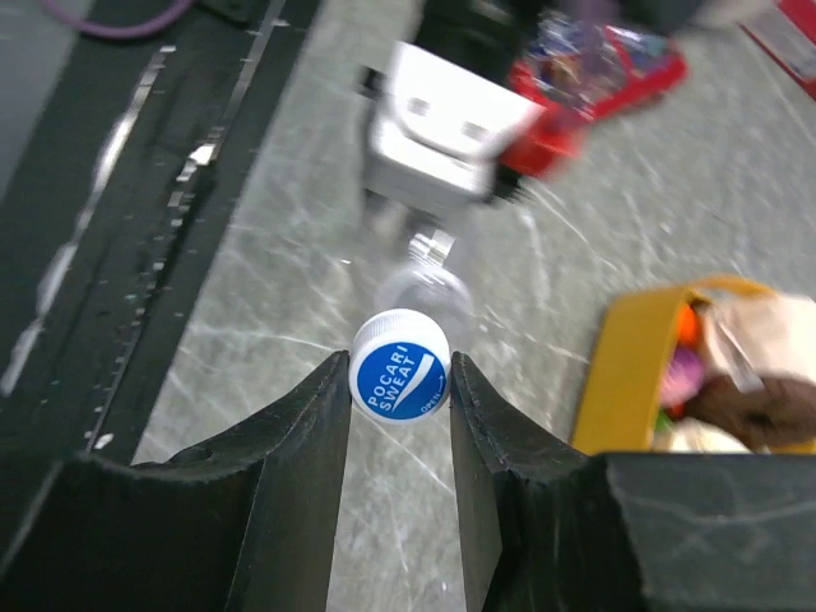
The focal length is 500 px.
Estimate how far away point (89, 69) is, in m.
0.385
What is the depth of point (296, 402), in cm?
10.3
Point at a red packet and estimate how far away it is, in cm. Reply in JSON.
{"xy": [783, 31], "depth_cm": 59.3}
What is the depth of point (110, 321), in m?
0.395
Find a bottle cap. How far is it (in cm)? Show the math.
Pixel: (400, 349)
Opposite edges: (395, 423), (405, 308)
Size in the image = √((405 - 395)² + (423 - 308)²) = 115 px
True size ≈ 3.3 cm
Depth = focal length · true size / size in the image = 500 · 3.3 / 115 = 14.3 cm
